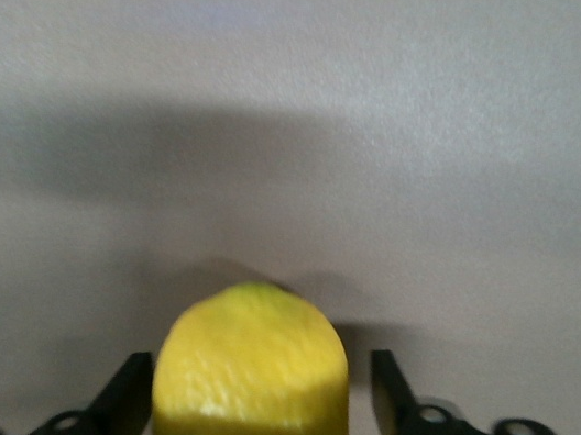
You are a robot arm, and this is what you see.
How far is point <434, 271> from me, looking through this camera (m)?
0.152 m.
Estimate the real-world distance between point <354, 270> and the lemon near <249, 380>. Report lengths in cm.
5.7 cm.
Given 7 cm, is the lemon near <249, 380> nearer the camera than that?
No.
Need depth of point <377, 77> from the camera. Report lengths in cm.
13.9 cm.
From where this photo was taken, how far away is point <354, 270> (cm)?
15.2 cm.
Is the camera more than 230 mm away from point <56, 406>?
No.
